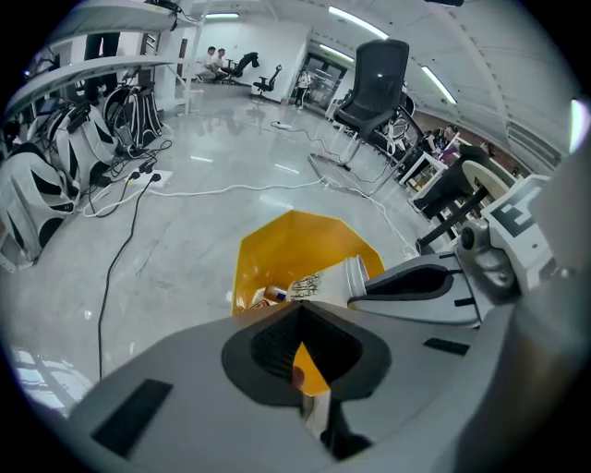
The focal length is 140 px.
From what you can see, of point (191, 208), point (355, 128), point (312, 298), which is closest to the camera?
point (312, 298)

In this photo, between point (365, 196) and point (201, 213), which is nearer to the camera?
point (201, 213)

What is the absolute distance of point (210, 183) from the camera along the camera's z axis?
54.2cm

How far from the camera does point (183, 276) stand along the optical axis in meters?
0.310

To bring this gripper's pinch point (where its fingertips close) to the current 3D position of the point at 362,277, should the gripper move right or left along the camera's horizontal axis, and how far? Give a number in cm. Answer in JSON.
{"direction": "right", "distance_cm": 5.7}

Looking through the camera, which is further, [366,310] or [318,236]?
[318,236]

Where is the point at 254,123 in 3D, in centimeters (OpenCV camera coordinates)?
(-48.5, -124.5, 129.3)

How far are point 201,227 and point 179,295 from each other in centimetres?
22.5

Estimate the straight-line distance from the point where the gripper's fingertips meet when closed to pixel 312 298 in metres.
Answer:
0.049

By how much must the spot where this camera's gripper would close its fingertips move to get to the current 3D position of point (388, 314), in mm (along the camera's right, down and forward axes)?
(58, 5, -28)

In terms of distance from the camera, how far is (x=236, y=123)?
1.138m

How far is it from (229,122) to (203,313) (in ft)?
5.330

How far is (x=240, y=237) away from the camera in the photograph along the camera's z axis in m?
0.449

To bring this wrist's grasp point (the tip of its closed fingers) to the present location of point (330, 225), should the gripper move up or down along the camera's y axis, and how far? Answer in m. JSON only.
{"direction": "up", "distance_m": 0.066}

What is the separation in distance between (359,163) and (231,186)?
1.751m

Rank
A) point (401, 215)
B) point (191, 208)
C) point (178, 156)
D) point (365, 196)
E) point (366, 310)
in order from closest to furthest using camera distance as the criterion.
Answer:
point (366, 310)
point (191, 208)
point (178, 156)
point (365, 196)
point (401, 215)

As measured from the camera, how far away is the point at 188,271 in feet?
1.066

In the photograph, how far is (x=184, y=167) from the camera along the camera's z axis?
0.543 metres

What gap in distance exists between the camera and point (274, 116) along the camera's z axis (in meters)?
1.822

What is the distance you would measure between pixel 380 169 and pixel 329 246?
2575 mm

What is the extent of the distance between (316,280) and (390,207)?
1.365 metres

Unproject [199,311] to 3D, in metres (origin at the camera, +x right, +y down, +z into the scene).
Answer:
(-0.245, 0.198, 0.281)

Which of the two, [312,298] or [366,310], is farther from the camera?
[312,298]

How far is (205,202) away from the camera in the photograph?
1.559 ft

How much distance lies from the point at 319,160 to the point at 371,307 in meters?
1.298

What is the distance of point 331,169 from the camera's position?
112.2cm

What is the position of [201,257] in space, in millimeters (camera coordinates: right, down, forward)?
(-283, 71, 362)
